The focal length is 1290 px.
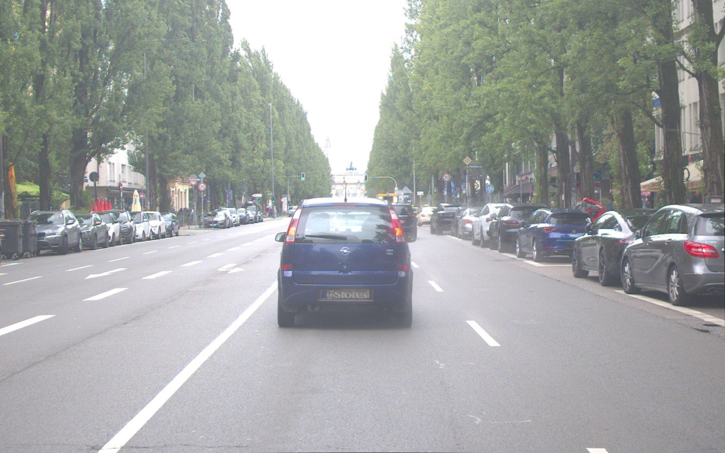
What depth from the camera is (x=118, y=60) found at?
75.9 metres

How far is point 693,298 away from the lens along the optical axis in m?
19.1

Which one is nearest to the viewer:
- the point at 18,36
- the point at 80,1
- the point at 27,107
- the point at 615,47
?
the point at 615,47

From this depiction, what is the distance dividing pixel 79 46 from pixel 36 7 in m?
5.70

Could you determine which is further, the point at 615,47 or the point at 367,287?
the point at 615,47

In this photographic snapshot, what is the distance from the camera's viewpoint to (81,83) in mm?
61600

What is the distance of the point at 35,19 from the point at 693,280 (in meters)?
48.3

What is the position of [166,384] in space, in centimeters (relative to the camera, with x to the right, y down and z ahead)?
(-164, 138, 1099)

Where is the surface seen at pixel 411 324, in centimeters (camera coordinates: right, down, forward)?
(61, 121, 1532)

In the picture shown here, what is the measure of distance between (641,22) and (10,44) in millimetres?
29646

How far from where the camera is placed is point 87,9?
69510 millimetres

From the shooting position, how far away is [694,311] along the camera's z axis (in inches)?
740

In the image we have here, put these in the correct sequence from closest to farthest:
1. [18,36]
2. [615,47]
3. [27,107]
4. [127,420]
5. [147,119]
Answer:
1. [127,420]
2. [615,47]
3. [27,107]
4. [18,36]
5. [147,119]

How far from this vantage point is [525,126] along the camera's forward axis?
57632 mm

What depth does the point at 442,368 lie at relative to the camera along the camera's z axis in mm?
12274

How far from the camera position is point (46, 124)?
201 ft

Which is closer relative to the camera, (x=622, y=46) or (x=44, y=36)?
(x=622, y=46)

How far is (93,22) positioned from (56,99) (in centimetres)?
975

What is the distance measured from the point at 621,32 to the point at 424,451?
121 ft

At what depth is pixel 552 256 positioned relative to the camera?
34589 mm

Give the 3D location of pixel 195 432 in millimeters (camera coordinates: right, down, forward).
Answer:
(-1113, 1406, 8716)

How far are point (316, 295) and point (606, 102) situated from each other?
28.3 meters

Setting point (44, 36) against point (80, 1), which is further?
point (80, 1)
